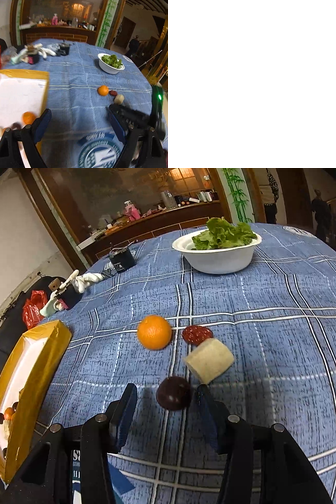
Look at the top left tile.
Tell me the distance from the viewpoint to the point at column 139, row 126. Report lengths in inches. Roughly 4 inches from the viewpoint.
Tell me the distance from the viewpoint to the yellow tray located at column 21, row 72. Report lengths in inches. Roughly 8 inches from the viewpoint.
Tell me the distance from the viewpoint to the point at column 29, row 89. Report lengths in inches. Roughly 8 inches from the viewpoint.
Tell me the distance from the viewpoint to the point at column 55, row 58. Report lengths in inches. Roughly 14 inches from the viewpoint.
